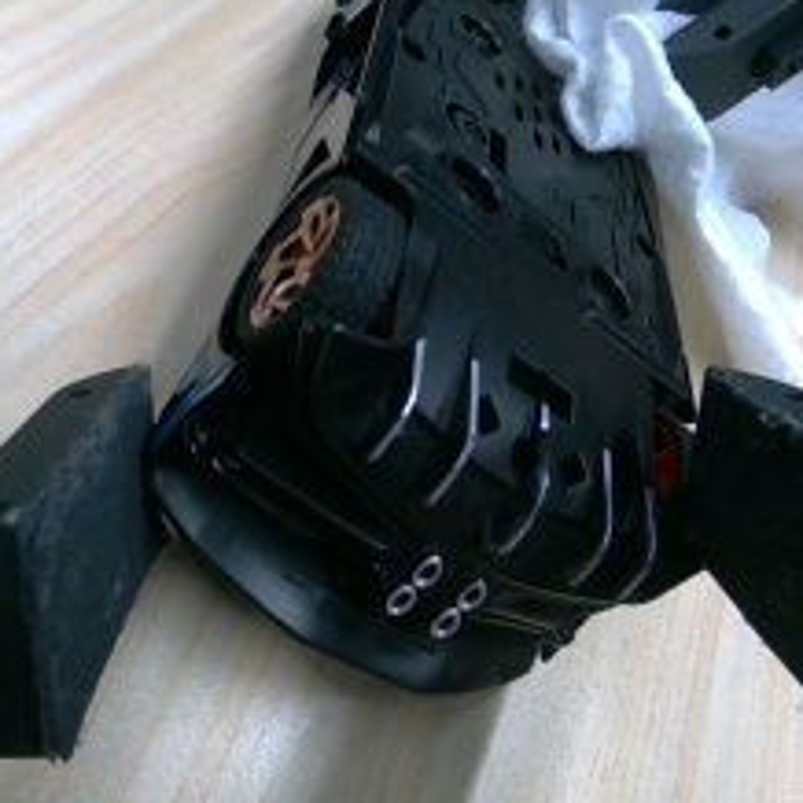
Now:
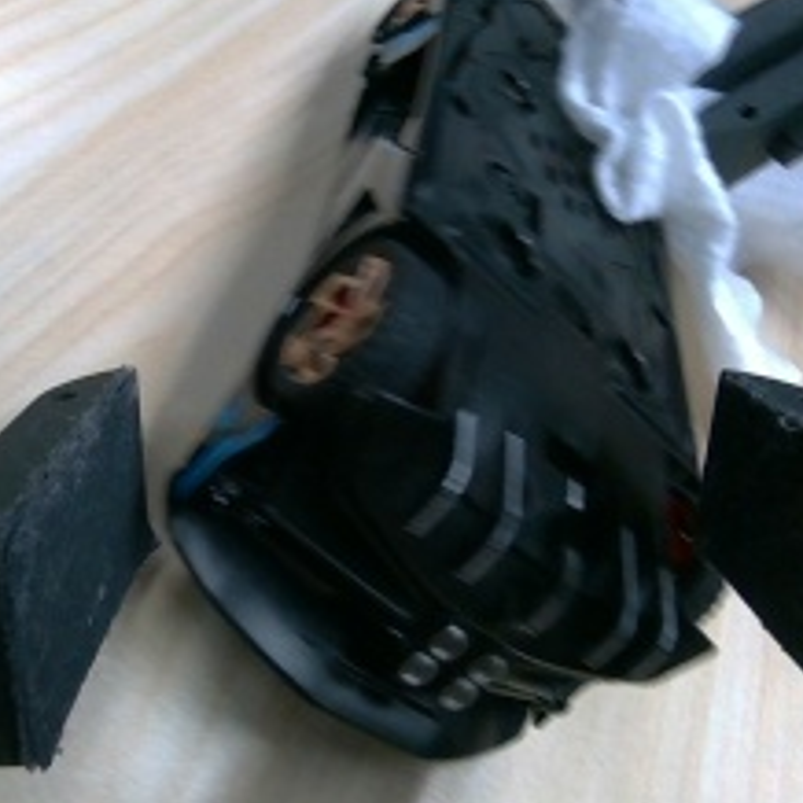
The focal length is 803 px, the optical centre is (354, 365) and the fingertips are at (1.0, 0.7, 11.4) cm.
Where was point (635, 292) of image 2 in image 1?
[615, 224]
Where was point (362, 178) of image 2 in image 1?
[320, 130]
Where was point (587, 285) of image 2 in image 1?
[559, 217]
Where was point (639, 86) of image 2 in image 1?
[602, 13]
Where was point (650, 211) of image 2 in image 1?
[618, 138]
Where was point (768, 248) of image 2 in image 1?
[773, 181]
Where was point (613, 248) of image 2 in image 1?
[591, 182]
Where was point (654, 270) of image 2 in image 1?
[640, 204]
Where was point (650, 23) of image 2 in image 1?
out of view
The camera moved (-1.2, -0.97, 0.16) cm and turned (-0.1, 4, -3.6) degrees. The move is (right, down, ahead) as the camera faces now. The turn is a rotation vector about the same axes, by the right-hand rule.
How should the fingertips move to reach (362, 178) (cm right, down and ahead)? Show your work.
Match in image 1: (320, 130)
Lens distortion: small
Corrected for the turn = (320, 130) rotated by (0.1, -4, 3.6) degrees = (279, 124)
Disparity in x = 279 - 362 = -83 px
Pixels from centre = 279 - 354 = -75 px
Depth = (focal length · move right - pixels from centre · move ahead) / disparity = (803 · (-1.2) - (-75) · 0.16) / (-83) = (-963.6 - (-12)) / (-83) = -951.6 / (-83) = 11.5 cm
Right of the camera = (x - centre x) · depth / focal length = (362 - 354) · 11.5 / 803 = 0.1 cm
Down from the camera = (y - centre y) · depth / focal length = (178 - 365) · 11.5 / 803 = -2.7 cm
Offset = (right, down, depth) - fingertips = (0.1, -2.7, 11.5) - (1.0, 0.7, 11.4) = (-0.9, -3.4, 0.1) cm
Would closing now pinch that exact spot? no
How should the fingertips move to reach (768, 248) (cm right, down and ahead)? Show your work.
Match in image 1: (773, 181)
Lens distortion: small
Corrected for the turn = (773, 181) rotated by (0.1, -4, 3.6) degrees = (714, 210)
Disparity in x = 714 - 768 = -54 px
Pixels from centre = 714 - 354 = 360 px
Depth = (focal length · move right - pixels from centre · move ahead) / disparity = (803 · (-1.2) - 360 · 0.16) / (-54) = (-963.6 - 57.6) / (-54) = -1021.2 / (-54) = 18.9 cm
Right of the camera = (x - centre x) · depth / focal length = (768 - 354) · 18.9 / 803 = 9.7 cm
Down from the camera = (y - centre y) · depth / focal length = (248 - 365) · 18.9 / 803 = -2.8 cm
Offset = (right, down, depth) - fingertips = (9.7, -2.8, 18.9) - (1.0, 0.7, 11.4) = (8.7, -3.5, 7.5) cm
Would closing now pinch that exact spot? no
